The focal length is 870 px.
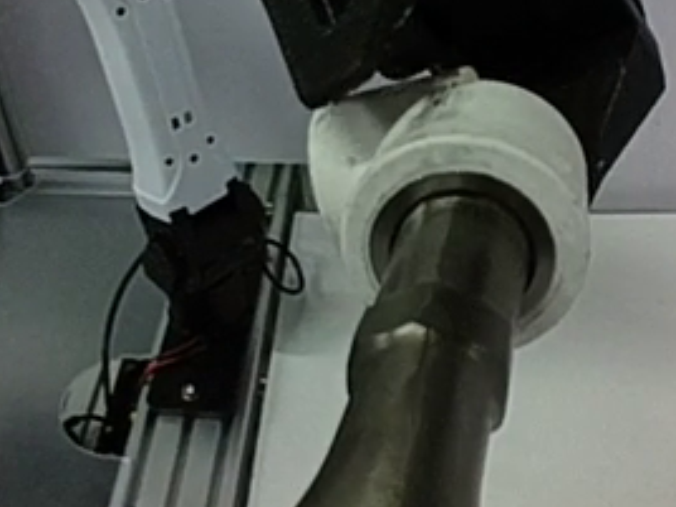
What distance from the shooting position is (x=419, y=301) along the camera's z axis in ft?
0.34

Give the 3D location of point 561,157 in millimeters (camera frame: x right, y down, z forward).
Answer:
(34, -14, 129)

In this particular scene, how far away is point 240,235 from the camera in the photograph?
639 mm

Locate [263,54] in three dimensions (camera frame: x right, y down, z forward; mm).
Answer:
(-68, -179, 771)

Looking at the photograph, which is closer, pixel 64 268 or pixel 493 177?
pixel 493 177

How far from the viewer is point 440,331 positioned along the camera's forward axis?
10.0 centimetres

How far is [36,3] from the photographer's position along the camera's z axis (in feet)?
2.49

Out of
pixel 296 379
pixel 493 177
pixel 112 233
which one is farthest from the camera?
pixel 112 233

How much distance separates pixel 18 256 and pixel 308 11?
2.319ft

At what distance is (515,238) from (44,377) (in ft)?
2.11

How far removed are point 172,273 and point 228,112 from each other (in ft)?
0.79

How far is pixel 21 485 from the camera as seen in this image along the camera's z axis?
61.8 cm

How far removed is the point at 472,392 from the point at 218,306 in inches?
23.88

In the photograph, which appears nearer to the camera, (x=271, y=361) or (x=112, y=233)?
(x=271, y=361)

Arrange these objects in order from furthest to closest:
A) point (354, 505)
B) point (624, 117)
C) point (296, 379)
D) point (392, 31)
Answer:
point (296, 379) > point (624, 117) > point (392, 31) > point (354, 505)

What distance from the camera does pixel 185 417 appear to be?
0.66m

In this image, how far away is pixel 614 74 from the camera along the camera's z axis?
0.632ft

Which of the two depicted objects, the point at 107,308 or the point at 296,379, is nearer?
the point at 296,379

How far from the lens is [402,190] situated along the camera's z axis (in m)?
0.13

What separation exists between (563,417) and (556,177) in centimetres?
56.4

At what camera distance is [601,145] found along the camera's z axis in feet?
0.61

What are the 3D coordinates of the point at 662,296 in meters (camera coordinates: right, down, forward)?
(0.286, 0.043, 0.736)

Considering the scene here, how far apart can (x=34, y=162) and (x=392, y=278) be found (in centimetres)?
84.2
